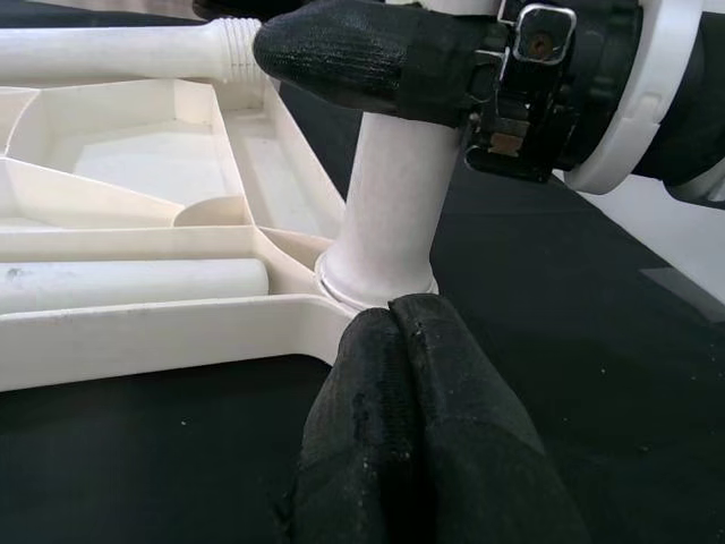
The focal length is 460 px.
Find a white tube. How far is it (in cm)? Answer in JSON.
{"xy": [215, 50], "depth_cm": 32.7}
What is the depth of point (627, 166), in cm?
11.9
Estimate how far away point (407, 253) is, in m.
0.168
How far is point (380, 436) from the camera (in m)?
0.059
